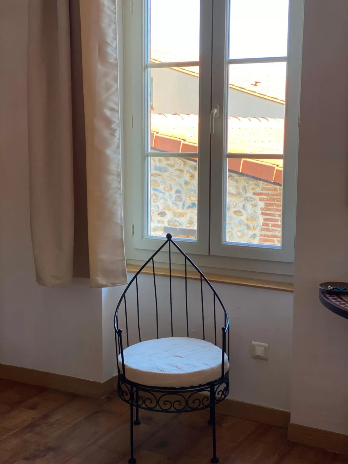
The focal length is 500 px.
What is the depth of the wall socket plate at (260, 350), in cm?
233.2
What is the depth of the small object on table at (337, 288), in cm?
188.3
